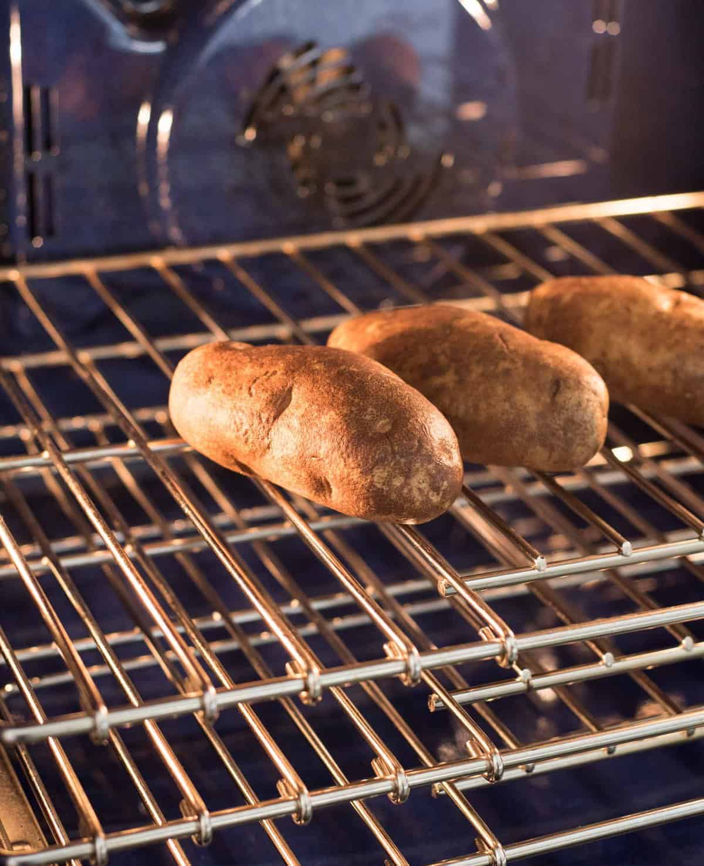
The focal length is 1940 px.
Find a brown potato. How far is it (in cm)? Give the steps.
Pixel: (319, 428)
Endpoints: (174, 376), (462, 477)
Size in the image = sqrt((462 - 174)**2 + (477 - 376)**2) = 305 px
Actual size ~ 12.5 cm
Depth = focal length * actual size / size in the image = 1940 * 12.5 / 305 = 79.5 cm
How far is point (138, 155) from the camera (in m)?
0.941
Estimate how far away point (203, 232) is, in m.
0.970
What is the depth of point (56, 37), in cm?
90.1
